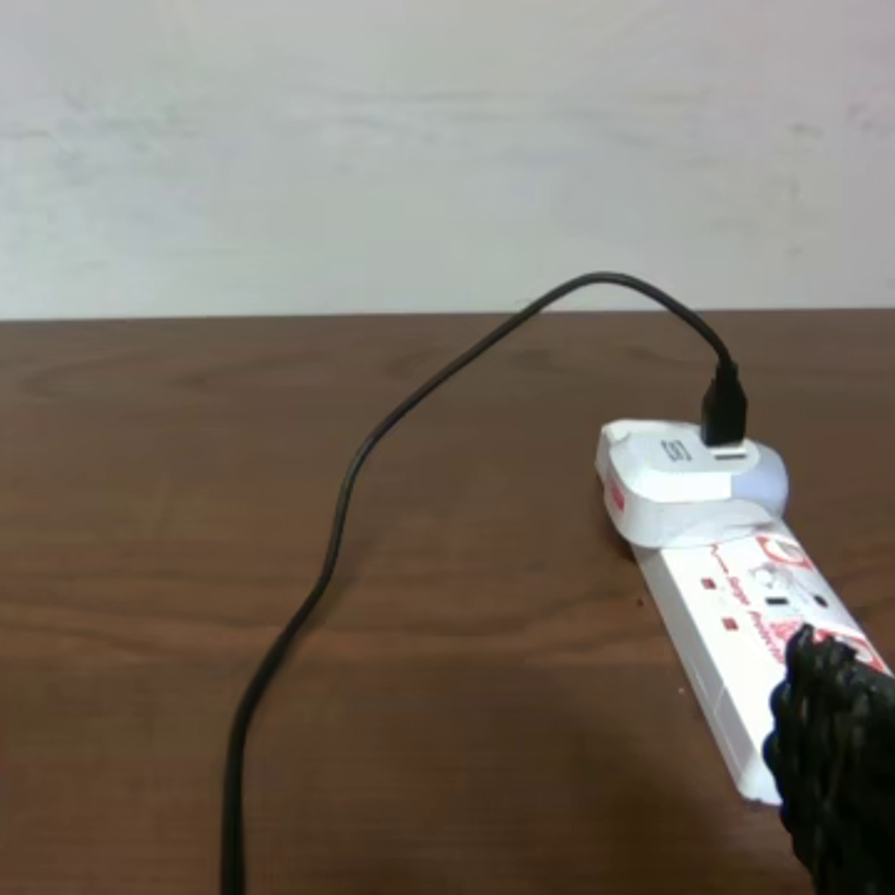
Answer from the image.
- the white adapter near 692,473 left or right of hand: right
- sideways move to the charger near 344,520: left 0.009 m
- the charger near 344,520 distance from viewpoint: 0.394 m
